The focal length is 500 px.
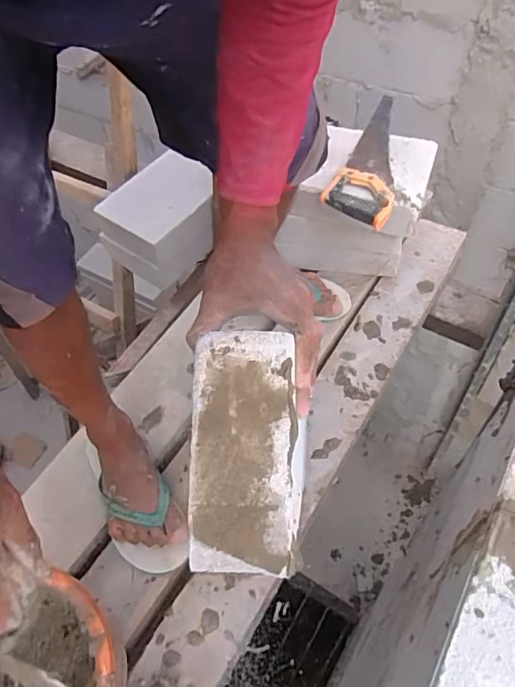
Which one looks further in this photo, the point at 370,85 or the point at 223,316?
the point at 370,85

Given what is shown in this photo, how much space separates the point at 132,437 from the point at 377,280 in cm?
60.6

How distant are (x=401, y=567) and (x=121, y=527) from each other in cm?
214.7

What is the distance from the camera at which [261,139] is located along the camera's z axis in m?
0.414

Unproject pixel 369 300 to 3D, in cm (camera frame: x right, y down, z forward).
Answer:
(23.5, -9.1, 105.6)

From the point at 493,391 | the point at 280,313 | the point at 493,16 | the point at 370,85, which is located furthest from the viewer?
the point at 493,391

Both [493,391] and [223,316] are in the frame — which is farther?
[493,391]

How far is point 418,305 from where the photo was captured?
1.031 meters

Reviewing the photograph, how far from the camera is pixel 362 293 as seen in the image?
1057 millimetres

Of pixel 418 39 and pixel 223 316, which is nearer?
pixel 223 316

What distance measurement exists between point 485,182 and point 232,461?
140.1cm

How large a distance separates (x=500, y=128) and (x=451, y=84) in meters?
0.174

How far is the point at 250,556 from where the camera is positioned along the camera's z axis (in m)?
0.353

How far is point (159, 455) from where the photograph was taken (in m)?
0.871

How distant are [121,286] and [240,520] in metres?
1.289

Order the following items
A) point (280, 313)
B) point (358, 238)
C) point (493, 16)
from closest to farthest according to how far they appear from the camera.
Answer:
point (280, 313) → point (358, 238) → point (493, 16)

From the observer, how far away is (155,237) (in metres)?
1.086

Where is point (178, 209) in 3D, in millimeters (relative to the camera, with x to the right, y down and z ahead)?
(-177, -299, 1123)

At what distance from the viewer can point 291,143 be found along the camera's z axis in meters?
0.433

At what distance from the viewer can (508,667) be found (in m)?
0.444

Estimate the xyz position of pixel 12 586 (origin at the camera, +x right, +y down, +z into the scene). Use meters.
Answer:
(-0.171, 0.170, 0.351)

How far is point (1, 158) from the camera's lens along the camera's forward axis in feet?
1.551

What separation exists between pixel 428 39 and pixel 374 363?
888mm
